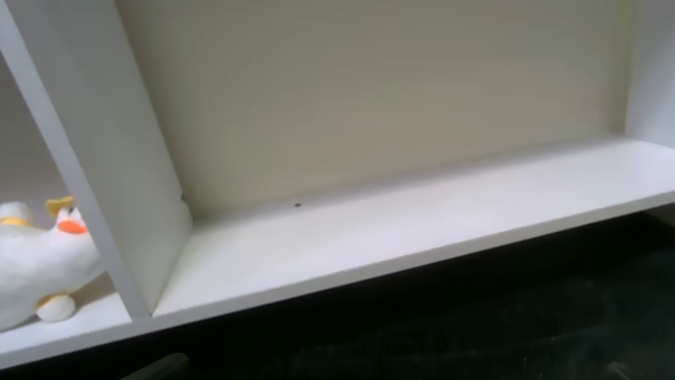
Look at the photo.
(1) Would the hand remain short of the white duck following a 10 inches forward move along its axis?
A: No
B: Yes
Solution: A
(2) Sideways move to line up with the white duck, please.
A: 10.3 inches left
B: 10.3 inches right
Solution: A
